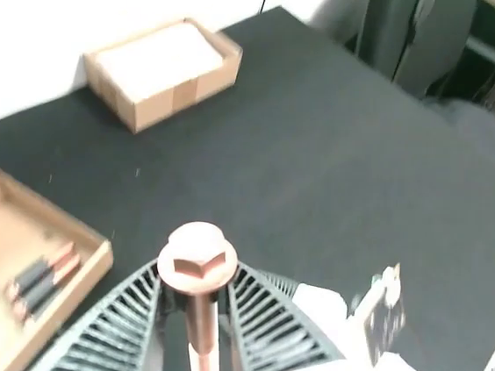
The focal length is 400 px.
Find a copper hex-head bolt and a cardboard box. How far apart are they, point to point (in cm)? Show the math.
Copper hex-head bolt: at (197, 260), depth ~ 10.8 cm
Cardboard box: at (139, 116), depth ~ 54.7 cm
Difference across the image ~ 18.0 cm
Depth difference = 54.7 - 10.8 = 43.9 cm
Total distance = sqrt(difference across the image**2 + depth difference**2) = sqrt(18.0**2 + 43.9**2) = 47.4 cm
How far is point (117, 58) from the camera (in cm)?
57.7
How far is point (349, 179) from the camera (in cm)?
59.0
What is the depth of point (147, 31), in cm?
60.9
